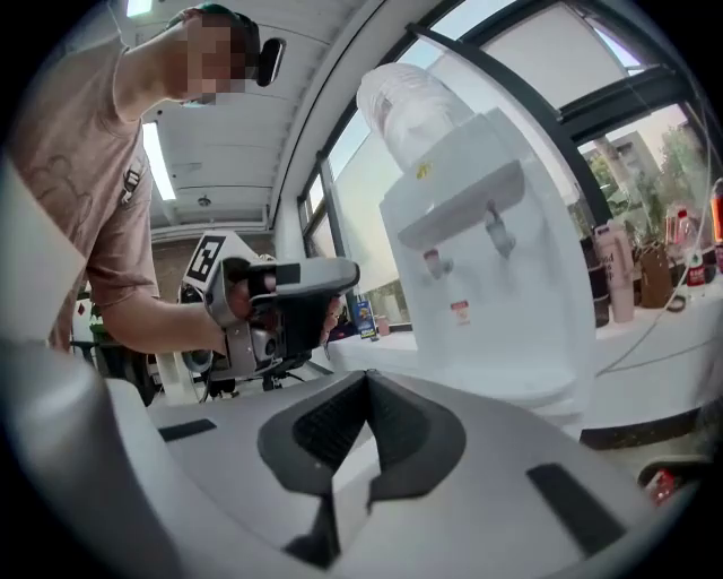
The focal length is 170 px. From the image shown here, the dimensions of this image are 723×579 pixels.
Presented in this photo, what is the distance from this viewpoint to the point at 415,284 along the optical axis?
33.6 centimetres

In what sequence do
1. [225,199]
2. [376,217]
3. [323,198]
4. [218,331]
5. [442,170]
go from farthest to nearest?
[225,199]
[323,198]
[376,217]
[442,170]
[218,331]

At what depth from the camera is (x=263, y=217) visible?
280.3 cm

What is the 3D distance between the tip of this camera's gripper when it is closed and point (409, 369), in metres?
0.734

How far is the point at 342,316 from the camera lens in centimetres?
176.2

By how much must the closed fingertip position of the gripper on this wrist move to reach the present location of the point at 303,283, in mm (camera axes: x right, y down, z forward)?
(-48, -58, 41)

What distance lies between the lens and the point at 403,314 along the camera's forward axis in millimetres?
1247

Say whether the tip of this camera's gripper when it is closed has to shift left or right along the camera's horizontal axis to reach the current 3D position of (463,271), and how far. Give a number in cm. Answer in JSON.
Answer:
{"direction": "right", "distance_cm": 17.7}

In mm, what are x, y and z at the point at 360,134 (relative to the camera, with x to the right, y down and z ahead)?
(-38, -1420, 1265)

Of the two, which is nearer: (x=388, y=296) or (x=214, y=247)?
(x=214, y=247)

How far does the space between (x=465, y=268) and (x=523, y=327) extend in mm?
132

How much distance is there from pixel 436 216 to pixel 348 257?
4.610 ft

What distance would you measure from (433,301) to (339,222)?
5.171ft

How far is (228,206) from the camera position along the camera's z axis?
244.2 centimetres

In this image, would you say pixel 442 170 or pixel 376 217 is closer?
pixel 442 170

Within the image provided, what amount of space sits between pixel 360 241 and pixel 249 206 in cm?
265.0

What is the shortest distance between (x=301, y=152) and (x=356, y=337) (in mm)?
2220

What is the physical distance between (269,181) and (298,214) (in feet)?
2.499

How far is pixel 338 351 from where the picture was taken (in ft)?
4.382

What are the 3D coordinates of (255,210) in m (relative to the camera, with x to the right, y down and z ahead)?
(-2.096, -1.493, 2.815)

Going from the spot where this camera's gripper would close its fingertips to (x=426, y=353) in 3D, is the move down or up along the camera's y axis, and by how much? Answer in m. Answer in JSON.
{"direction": "down", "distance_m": 0.080}

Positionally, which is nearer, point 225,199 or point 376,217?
point 376,217

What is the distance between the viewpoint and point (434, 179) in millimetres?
246

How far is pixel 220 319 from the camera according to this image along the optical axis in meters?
0.129

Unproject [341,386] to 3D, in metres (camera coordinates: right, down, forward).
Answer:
(-0.013, 0.053, 0.086)

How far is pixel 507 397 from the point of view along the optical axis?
170mm

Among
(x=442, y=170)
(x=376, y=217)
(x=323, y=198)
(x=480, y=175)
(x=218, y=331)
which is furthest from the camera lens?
(x=323, y=198)
